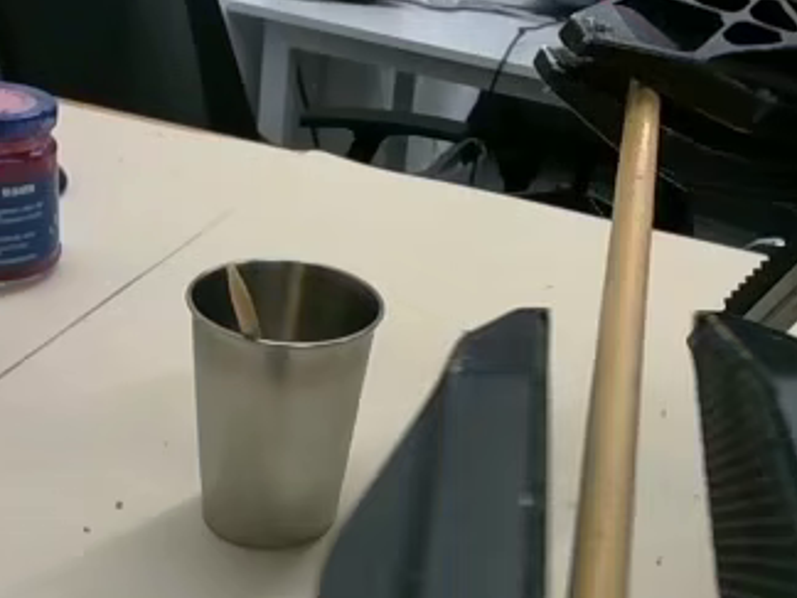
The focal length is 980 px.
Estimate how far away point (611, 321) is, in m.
0.10
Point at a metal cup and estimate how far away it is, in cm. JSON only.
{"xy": [279, 402], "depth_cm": 31.2}
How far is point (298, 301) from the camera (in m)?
0.35
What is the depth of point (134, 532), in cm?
33.1
